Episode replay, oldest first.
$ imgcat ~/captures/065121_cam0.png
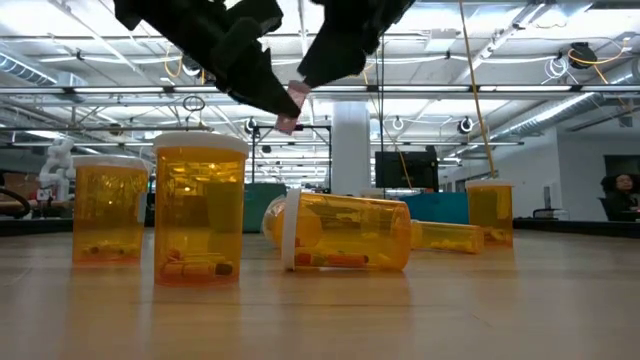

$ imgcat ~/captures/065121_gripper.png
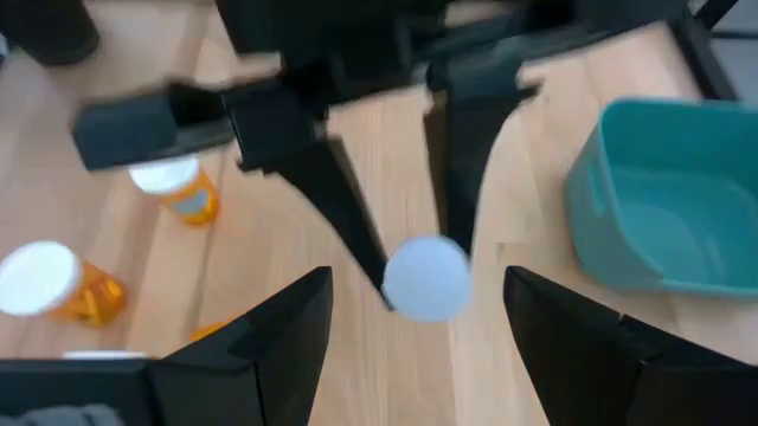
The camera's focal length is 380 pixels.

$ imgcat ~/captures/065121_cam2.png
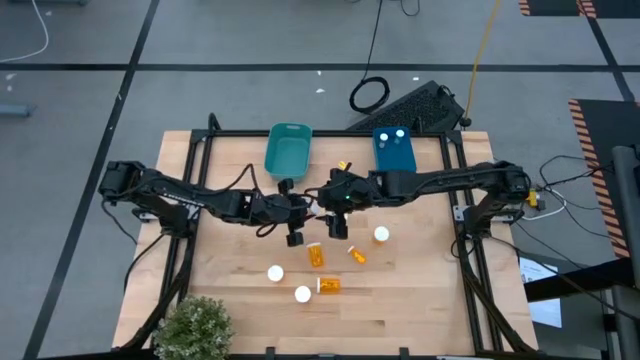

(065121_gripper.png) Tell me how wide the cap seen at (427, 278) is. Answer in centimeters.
About 2.7 centimetres.

